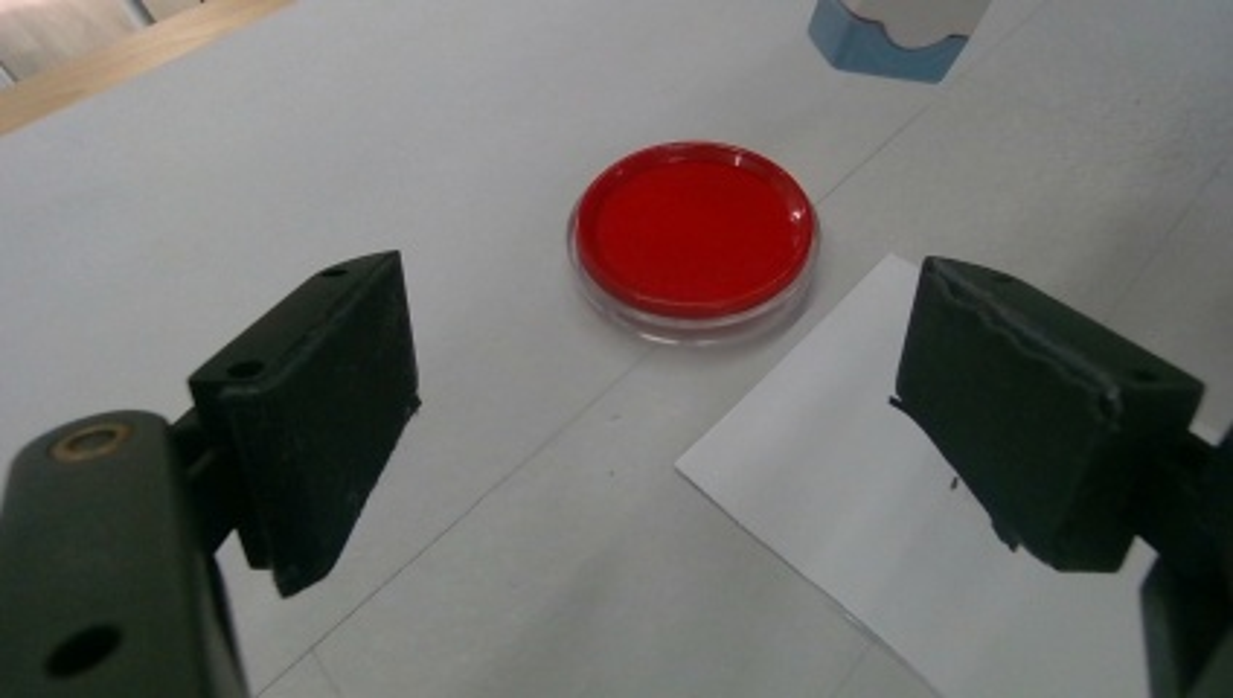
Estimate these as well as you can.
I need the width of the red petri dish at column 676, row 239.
approx. 75 millimeters
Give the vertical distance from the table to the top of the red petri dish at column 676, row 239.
approx. 16 millimeters
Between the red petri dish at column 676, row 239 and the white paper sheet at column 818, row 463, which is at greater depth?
the red petri dish
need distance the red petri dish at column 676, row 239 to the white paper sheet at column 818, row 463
approx. 81 millimeters
